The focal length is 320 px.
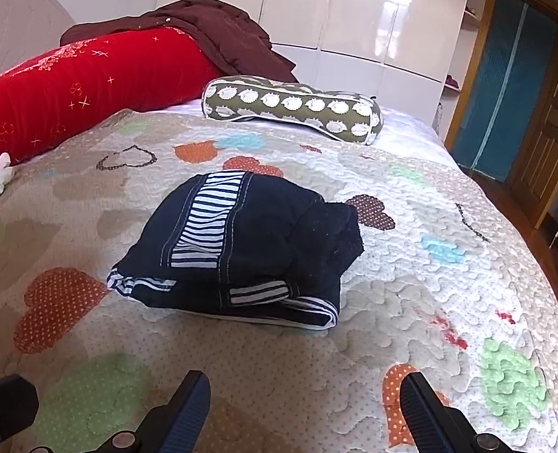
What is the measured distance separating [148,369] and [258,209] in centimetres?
14.1

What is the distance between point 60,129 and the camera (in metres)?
0.521

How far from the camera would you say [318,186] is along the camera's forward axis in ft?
1.425

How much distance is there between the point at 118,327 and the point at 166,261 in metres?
0.060

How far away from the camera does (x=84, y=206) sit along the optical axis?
1.093ft

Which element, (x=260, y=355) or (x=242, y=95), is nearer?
(x=260, y=355)

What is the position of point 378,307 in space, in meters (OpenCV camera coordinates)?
(0.080, 0.063, 0.242)

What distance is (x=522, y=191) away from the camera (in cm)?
226.7

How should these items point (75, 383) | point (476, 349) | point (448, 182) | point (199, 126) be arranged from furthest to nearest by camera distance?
point (199, 126) > point (448, 182) > point (476, 349) > point (75, 383)

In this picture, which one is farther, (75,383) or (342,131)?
(342,131)

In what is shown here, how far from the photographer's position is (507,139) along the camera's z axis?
2.521 metres

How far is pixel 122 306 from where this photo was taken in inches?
8.51

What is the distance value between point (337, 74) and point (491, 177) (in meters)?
2.010

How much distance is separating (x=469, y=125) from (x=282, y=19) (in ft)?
6.380

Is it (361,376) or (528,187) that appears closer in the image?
(361,376)

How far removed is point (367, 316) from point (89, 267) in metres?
0.240

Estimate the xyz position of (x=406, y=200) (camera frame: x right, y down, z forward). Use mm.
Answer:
(179, -42, 430)

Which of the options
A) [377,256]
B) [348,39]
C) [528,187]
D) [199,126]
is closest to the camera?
[377,256]

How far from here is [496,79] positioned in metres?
2.272

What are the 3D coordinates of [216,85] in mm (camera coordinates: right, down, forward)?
(-147, -335, 694)

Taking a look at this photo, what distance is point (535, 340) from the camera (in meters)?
0.224

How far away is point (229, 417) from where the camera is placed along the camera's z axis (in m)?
0.156

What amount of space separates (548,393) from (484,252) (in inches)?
7.54
